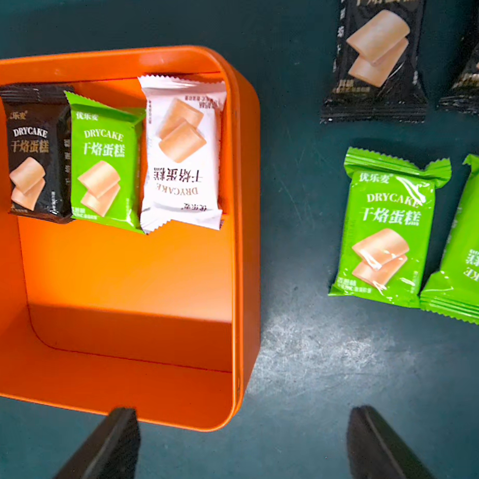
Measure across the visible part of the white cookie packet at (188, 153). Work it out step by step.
Real span: about 4.5 cm
Opposite edges: (146, 153), (218, 153)
Span in pixels = 218 - 146 = 72 px
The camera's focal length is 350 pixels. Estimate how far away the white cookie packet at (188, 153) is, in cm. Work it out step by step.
Distance from the camera = focal length * real span / span in pixels = 350 * 4.5 / 72 = 21.9 cm
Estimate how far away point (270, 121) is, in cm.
21.0
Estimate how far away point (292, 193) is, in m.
0.214
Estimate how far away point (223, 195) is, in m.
0.223
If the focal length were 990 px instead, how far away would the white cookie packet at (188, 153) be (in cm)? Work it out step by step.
Distance from the camera = focal length * real span / span in pixels = 990 * 4.5 / 72 = 61.9 cm
